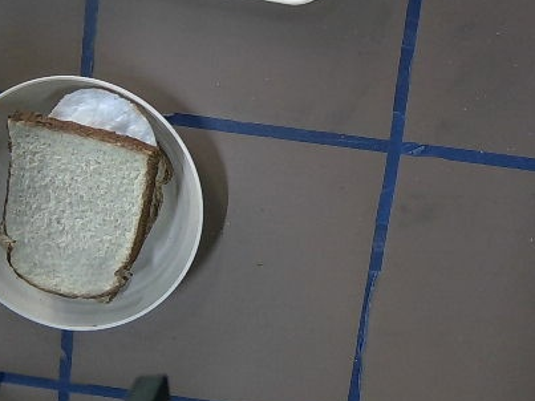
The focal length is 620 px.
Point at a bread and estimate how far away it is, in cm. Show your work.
Position in the image: (82, 199)
Opposite edges: (6, 194), (148, 228)
Size in pixels = sqrt((148 - 6)**2 + (228 - 194)**2) = 146 px
True size ~ 11.3 cm
Depth = focal length * true size / size in pixels = 620 * 11.3 / 146 = 48.0 cm
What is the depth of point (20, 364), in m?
0.525
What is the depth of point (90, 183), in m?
0.463
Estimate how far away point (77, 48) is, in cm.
48.3
